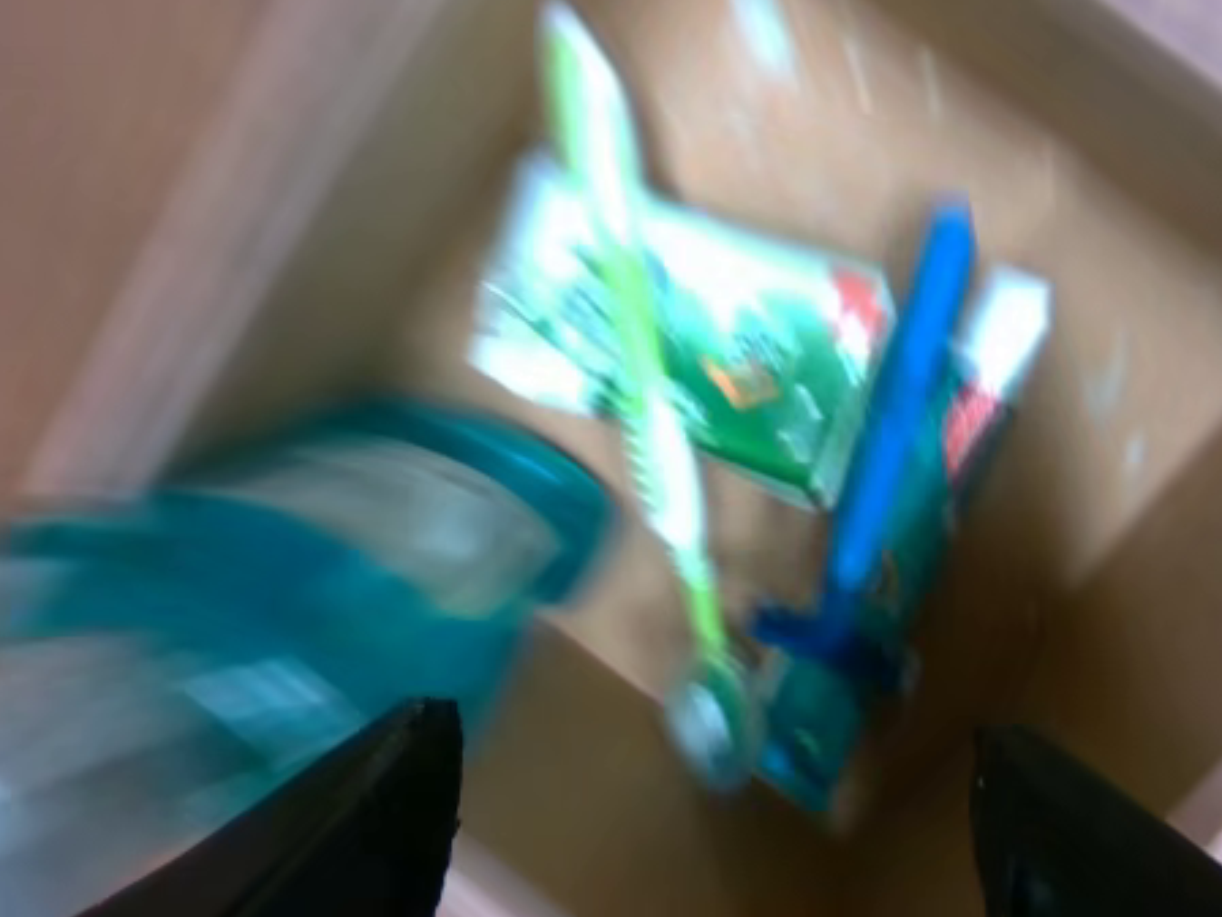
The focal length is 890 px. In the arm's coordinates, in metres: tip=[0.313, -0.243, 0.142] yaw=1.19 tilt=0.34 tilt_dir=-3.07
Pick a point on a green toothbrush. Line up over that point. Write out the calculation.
Green toothbrush: pixel (711, 714)
Going straight down, the gripper lands at: (783, 493)
Gap right in the picture ≈ -0.021 m
Gap up in the picture ≈ -0.070 m
Picture right, in the arm's axes = (cos(yaw), sin(yaw)) = (cos(1.19), sin(1.19)) = (0.372, 0.928)
Picture up, in the arm's axes = (-sin(yaw), cos(yaw)) = (-0.928, 0.372)
Move = gap right · picture right + gap up · picture up = -0.021 · (0.372, 0.928) + (-0.070) · (-0.928, 0.372) = (0.057, -0.046) m
New position = tip + move = (0.313, -0.243) + (0.057, -0.046) = (0.370, -0.289) m
Distance to move = √(0.057² + (-0.046)²) = 0.073 m
Lined up already (within 0.02 m)? 0.073 ≥ 0.02, so no
